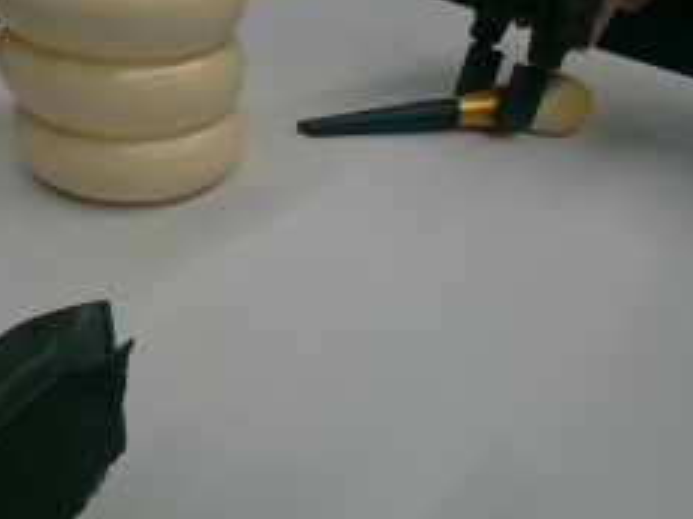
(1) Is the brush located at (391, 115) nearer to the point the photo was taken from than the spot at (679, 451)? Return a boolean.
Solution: false
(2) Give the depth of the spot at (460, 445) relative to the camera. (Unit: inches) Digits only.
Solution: 8.3
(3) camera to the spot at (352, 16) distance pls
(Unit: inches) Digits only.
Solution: 21.7
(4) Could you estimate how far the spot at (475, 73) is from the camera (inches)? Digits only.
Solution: 16.3
